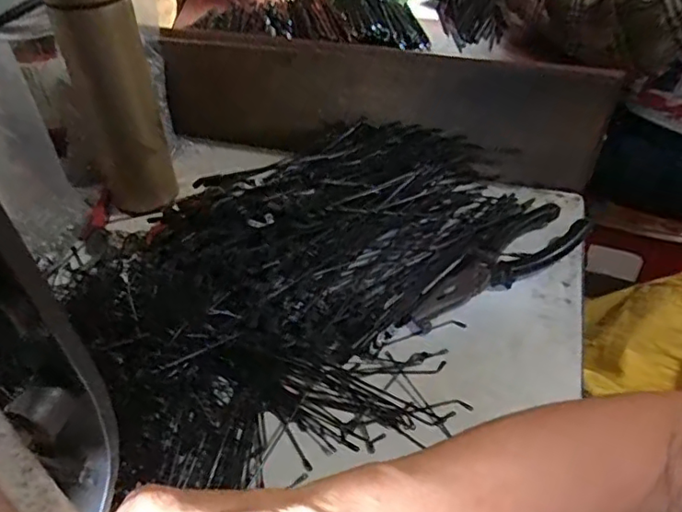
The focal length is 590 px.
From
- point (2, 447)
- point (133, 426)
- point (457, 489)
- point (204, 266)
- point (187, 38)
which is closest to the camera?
point (2, 447)

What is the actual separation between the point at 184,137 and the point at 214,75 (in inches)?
3.61

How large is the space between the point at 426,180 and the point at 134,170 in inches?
10.53

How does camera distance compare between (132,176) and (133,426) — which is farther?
(132,176)

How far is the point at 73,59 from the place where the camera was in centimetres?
46.1

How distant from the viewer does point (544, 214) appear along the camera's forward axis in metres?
0.527

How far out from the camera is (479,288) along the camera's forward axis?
46.9 cm

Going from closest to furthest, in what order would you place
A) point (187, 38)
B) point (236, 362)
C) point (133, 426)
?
point (133, 426)
point (236, 362)
point (187, 38)

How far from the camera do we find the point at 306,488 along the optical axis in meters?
0.264

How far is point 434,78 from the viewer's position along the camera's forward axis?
55.4cm

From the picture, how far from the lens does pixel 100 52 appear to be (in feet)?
1.518

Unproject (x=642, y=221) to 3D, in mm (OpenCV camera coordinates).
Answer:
(487, -56, 964)

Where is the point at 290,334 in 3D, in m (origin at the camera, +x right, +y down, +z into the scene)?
(-0.036, 0.056, 0.417)

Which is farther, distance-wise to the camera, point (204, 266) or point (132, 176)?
point (132, 176)

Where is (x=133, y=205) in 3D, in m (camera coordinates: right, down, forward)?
(-0.200, -0.048, 0.557)

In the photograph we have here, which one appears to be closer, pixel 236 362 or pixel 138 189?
pixel 236 362

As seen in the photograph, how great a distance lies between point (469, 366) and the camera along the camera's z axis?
425 mm

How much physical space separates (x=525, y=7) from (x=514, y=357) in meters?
0.542

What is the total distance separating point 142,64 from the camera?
48.1cm

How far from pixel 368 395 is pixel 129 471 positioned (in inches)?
6.35

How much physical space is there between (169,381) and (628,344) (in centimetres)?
57.0

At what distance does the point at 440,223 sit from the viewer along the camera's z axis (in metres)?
0.509

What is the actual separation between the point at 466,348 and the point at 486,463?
0.159m
